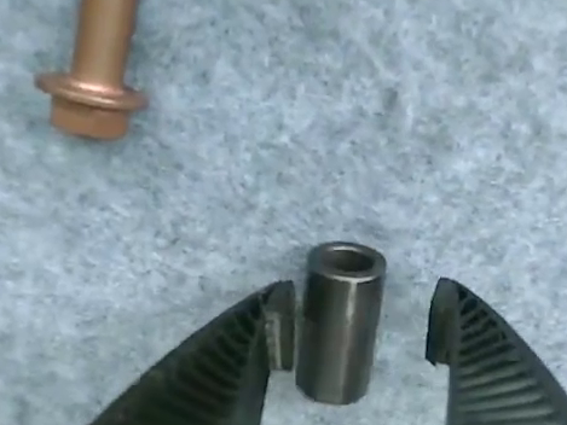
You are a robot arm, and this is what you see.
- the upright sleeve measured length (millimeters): 34
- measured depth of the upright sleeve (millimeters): 110
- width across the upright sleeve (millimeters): 16
